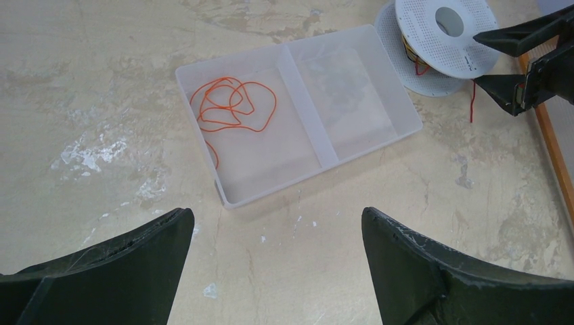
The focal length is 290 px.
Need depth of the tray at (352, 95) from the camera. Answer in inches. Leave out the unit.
17.8
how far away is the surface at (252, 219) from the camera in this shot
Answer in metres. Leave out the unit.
0.369
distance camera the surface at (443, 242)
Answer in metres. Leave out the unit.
0.437
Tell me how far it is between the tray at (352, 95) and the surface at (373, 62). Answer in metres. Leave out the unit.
0.059
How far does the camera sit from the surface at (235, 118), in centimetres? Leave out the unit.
38.6
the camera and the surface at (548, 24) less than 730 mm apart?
yes
